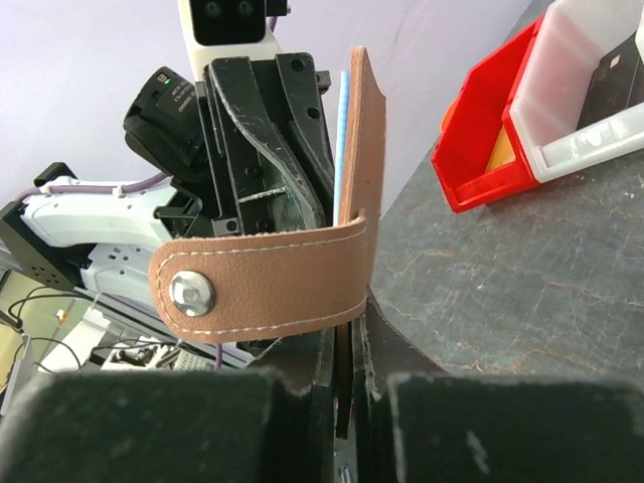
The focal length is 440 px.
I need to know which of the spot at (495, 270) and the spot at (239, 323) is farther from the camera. Probably the spot at (495, 270).
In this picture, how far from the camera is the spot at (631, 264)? 27 centimetres from the camera.
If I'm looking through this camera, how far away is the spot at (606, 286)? It's roughly 28 centimetres from the lens.
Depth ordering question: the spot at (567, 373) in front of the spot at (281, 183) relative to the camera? no
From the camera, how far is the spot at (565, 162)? Around 33 centimetres.
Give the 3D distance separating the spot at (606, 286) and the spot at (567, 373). Straight line: 7 centimetres.
